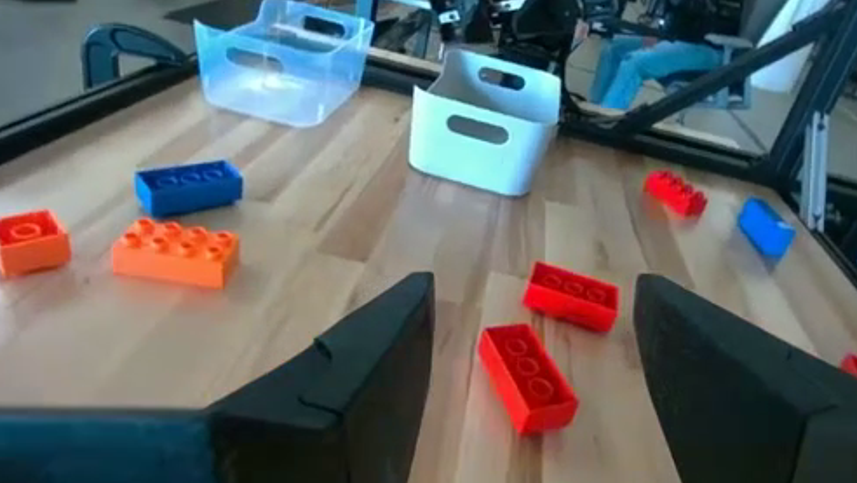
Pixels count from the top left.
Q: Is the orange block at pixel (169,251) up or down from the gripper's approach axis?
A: Move the gripper down.
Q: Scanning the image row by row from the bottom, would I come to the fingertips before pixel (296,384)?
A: No.
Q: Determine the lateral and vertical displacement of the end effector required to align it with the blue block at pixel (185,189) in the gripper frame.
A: You'd move 22.8 cm to the left and 7.0 cm down.
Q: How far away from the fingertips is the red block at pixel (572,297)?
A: It measures 28.7 cm.
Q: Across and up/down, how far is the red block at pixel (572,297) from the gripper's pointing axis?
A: To center the red block at pixel (572,297) on the tool axis, the gripper moves 4.3 cm to the right and 13.8 cm down.
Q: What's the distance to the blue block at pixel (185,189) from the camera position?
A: About 39.5 cm from the camera.
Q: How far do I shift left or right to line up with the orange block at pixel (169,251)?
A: Maybe 20.5 cm to the left.
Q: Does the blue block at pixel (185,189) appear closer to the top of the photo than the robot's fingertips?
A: Yes.
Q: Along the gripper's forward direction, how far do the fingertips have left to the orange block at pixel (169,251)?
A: Approximately 20.9 cm.
